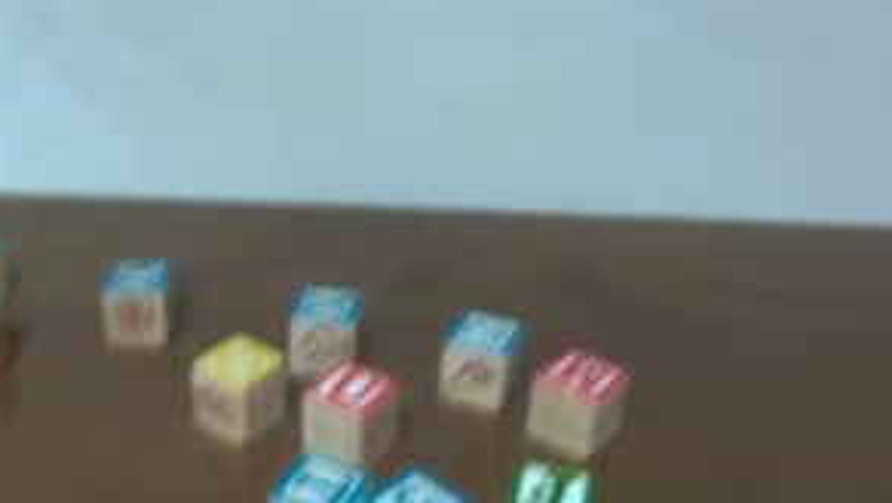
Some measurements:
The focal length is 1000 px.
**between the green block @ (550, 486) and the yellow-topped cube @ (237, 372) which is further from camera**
the yellow-topped cube

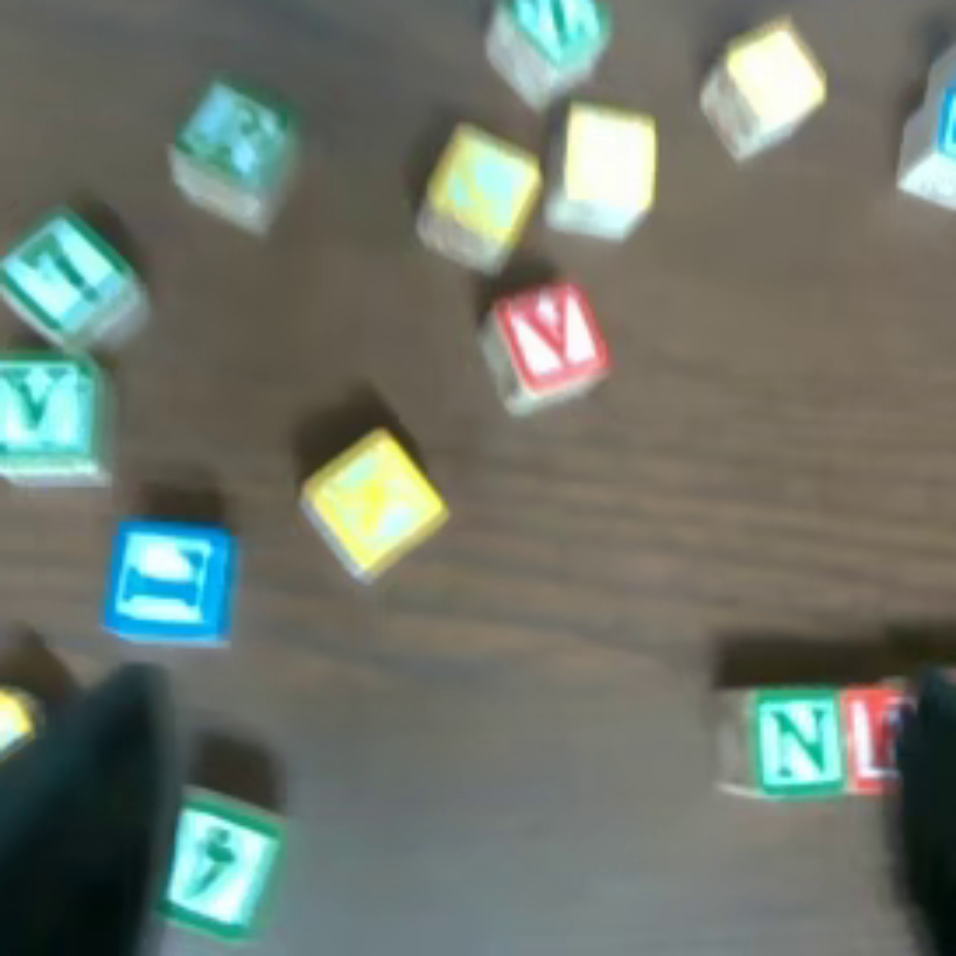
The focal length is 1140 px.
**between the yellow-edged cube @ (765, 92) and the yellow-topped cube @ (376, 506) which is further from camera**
the yellow-edged cube

